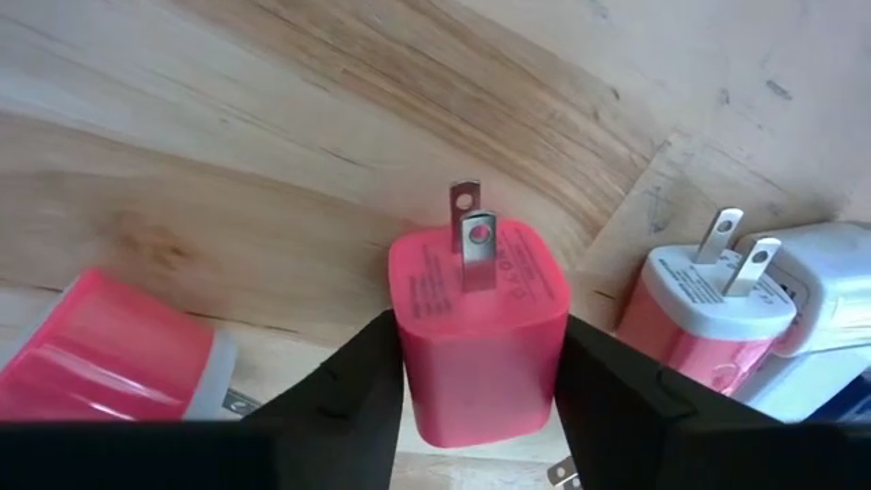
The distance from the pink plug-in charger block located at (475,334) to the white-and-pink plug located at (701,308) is six centimetres.
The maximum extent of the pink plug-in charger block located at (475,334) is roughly six centimetres.
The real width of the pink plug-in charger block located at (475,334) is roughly three centimetres.
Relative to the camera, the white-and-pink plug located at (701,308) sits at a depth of ten centimetres.
